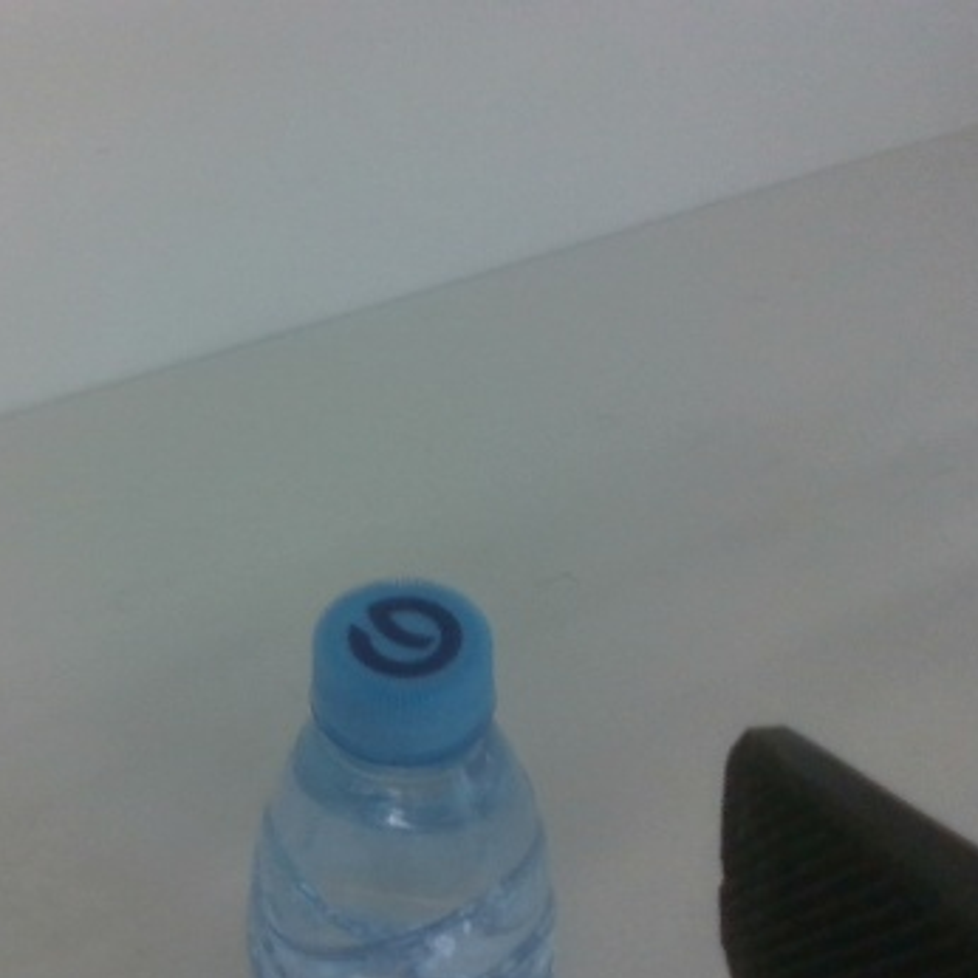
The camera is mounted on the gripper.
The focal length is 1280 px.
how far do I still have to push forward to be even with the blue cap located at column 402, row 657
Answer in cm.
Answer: 8.7
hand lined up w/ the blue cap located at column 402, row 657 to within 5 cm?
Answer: yes
